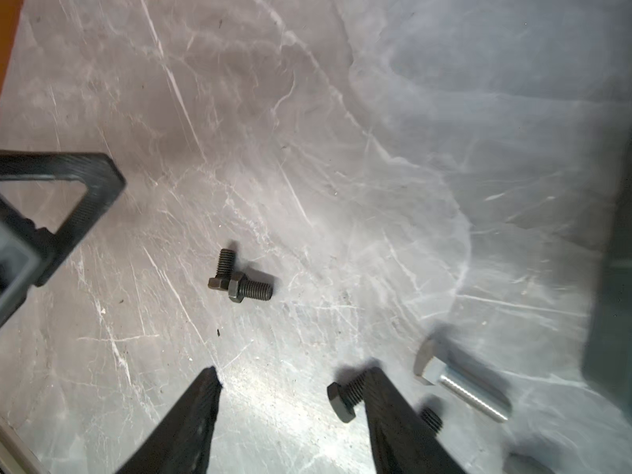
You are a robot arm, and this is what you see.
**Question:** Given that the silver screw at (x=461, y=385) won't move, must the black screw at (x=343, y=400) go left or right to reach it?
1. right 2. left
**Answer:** 1

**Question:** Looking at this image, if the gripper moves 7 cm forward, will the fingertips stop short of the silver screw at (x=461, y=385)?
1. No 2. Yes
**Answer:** 1

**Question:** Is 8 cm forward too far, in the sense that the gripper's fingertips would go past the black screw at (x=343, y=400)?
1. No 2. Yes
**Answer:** 2

